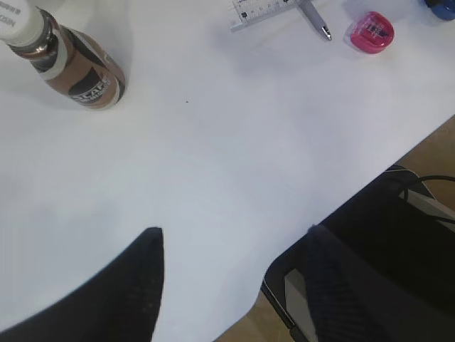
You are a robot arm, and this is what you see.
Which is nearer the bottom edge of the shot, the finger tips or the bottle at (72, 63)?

the finger tips

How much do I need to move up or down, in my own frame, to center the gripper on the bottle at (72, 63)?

43 millimeters up

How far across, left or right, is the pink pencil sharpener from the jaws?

151 millimeters right

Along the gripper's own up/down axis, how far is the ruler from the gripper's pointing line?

85 millimeters up

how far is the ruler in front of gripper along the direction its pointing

329 millimeters

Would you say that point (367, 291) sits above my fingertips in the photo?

no

